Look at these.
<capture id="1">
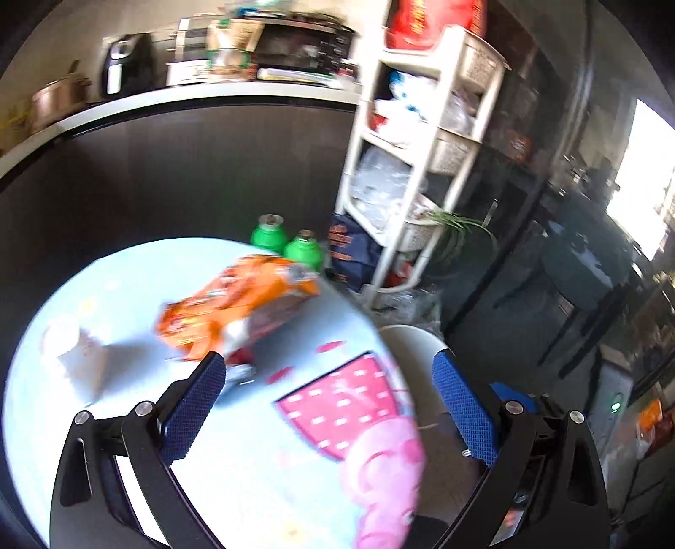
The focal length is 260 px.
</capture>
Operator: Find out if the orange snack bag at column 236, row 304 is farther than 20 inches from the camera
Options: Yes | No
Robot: No
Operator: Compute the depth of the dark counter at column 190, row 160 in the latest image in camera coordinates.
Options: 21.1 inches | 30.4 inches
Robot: 30.4 inches
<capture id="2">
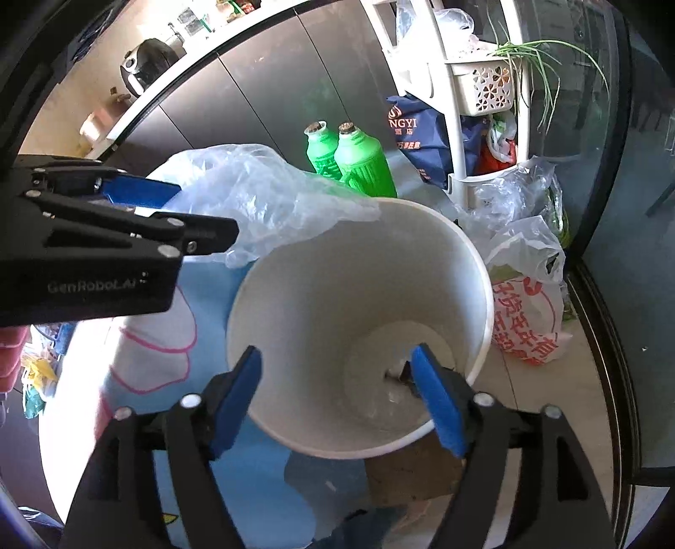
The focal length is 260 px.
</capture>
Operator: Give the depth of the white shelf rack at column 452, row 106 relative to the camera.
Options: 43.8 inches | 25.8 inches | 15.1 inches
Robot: 15.1 inches
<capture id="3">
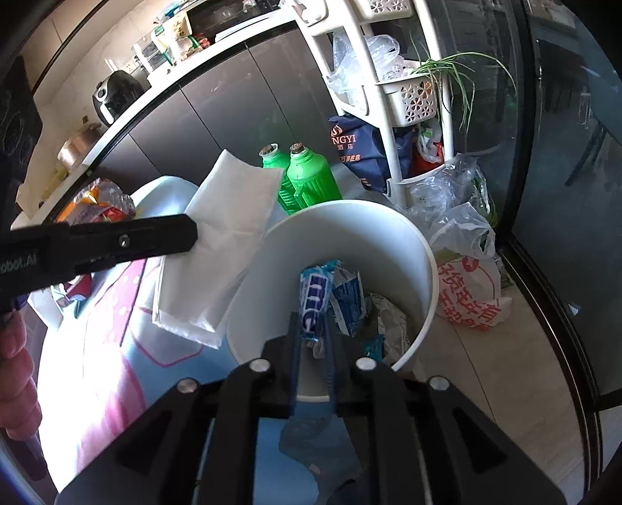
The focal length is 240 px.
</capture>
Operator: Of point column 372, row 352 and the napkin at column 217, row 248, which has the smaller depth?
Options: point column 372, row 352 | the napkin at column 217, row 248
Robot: the napkin at column 217, row 248
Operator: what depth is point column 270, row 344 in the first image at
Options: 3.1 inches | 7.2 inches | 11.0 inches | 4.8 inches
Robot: 11.0 inches
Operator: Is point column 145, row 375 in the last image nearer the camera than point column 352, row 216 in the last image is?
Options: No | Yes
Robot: Yes
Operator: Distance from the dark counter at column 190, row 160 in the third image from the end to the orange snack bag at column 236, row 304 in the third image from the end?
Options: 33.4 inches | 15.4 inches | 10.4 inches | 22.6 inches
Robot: 33.4 inches
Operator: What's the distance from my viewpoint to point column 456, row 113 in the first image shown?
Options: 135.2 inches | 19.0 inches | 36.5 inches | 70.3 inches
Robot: 19.0 inches
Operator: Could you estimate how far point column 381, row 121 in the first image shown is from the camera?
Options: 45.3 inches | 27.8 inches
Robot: 27.8 inches
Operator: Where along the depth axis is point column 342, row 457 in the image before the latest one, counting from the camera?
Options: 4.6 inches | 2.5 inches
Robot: 4.6 inches
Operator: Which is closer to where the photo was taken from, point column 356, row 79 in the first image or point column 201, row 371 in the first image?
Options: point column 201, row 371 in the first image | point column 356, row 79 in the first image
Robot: point column 201, row 371 in the first image
